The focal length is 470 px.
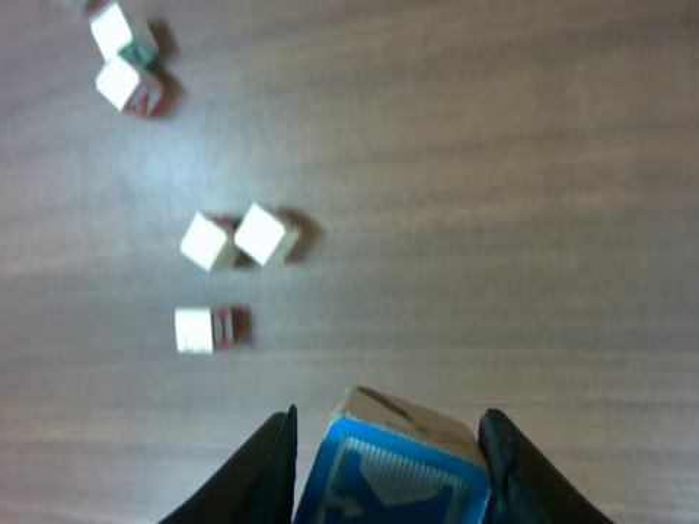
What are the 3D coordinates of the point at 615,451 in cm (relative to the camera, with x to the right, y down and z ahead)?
(17.3, 12.4, 29.3)

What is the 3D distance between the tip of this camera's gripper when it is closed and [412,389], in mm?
248

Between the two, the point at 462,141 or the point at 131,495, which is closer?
the point at 462,141

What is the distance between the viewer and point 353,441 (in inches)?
3.30

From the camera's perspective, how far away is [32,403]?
1.452 feet

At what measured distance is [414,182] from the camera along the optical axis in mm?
327

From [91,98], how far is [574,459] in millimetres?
464

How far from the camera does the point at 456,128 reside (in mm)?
316

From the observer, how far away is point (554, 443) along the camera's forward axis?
0.999 feet

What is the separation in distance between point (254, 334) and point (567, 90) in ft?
0.92

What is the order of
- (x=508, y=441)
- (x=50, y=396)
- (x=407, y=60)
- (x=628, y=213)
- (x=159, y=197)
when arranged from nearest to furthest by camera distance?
(x=508, y=441) < (x=628, y=213) < (x=407, y=60) < (x=159, y=197) < (x=50, y=396)

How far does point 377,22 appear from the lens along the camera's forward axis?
1.084ft

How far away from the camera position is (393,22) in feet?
1.07

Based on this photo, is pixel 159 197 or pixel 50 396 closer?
pixel 159 197

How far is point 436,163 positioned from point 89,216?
29.4 cm

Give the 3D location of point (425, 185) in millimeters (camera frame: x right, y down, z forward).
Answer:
(54, -53, 324)

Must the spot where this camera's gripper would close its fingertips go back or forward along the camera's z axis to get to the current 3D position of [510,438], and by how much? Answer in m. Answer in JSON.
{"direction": "back", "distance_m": 0.018}

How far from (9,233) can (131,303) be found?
14.1cm

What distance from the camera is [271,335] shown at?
0.37 meters

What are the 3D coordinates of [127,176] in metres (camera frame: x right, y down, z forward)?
(-0.181, -0.070, 0.401)

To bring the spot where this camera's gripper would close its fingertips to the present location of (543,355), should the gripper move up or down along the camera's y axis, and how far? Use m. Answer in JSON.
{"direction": "down", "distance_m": 0.028}

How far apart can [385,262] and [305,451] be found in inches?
6.18

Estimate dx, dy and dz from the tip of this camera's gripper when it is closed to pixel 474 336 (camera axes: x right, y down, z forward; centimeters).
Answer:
(7.8, 1.7, 22.4)

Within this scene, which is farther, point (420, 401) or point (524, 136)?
point (420, 401)

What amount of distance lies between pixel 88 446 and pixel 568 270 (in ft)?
1.38

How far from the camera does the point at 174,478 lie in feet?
1.31

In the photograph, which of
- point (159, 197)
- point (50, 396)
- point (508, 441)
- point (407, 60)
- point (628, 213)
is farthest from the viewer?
point (50, 396)
